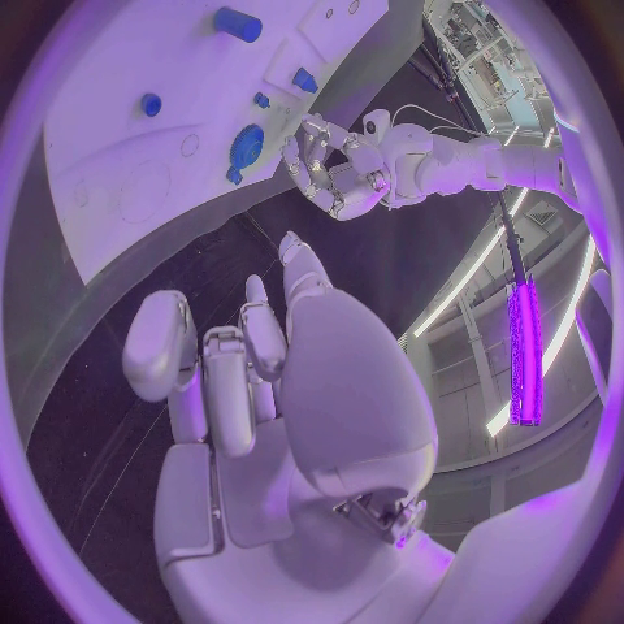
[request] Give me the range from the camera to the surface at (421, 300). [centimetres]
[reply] 104.0 cm.
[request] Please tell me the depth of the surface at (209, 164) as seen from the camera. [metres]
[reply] 0.186 m.
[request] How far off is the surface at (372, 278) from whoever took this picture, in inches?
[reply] 39.7 in.
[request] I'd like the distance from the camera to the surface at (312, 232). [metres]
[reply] 0.915 m.
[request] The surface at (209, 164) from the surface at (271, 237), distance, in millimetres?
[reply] 815 mm.
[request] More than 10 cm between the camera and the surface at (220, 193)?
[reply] Yes.
